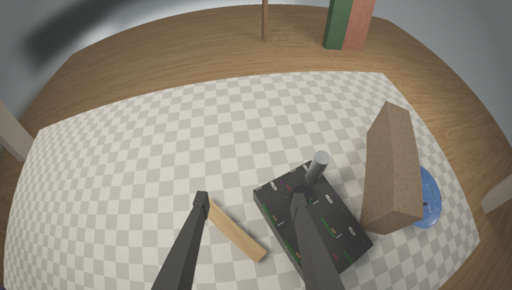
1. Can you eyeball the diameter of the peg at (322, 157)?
2 cm
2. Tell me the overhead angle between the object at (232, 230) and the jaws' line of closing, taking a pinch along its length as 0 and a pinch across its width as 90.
42°
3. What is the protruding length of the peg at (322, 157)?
6 cm
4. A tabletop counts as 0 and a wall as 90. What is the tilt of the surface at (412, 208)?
0°
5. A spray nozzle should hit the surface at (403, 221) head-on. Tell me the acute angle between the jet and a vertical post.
90°
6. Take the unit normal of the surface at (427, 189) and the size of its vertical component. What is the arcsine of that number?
90°
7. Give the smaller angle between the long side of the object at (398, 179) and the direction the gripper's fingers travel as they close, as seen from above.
68°
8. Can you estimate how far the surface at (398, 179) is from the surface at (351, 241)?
10 cm
